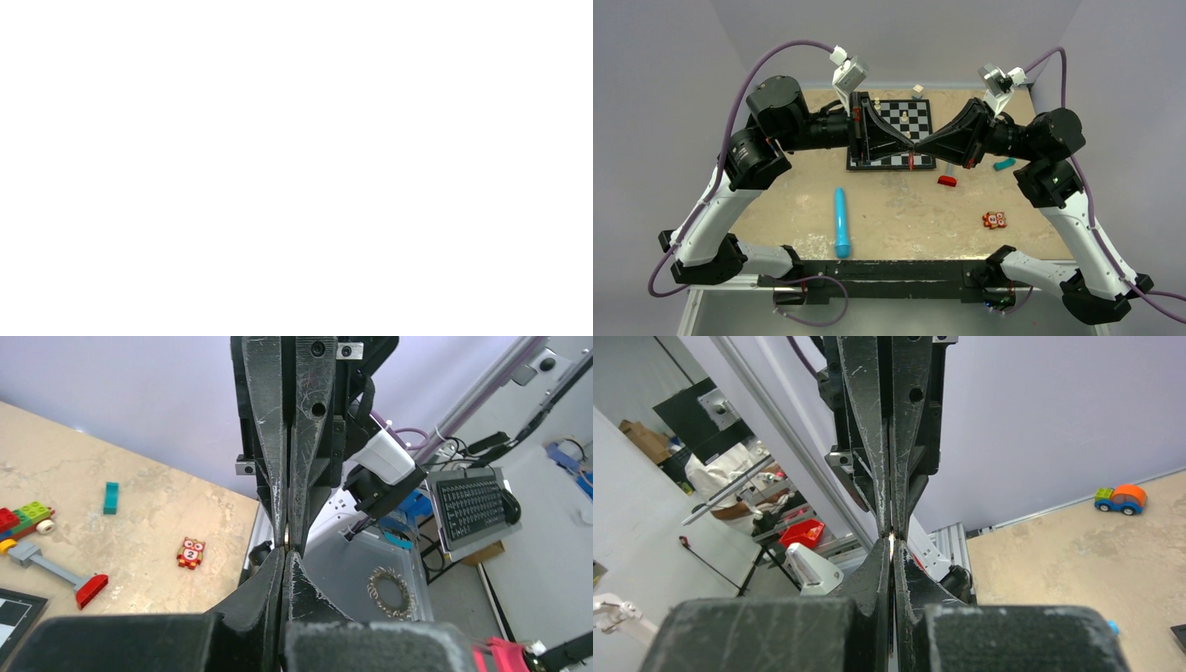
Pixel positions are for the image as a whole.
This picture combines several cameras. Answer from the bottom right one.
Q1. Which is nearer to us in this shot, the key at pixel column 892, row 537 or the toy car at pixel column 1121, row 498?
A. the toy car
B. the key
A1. B

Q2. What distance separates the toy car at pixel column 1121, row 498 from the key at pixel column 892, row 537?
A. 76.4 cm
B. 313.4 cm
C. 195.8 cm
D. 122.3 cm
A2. A

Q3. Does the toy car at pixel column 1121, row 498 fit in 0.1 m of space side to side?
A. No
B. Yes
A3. B

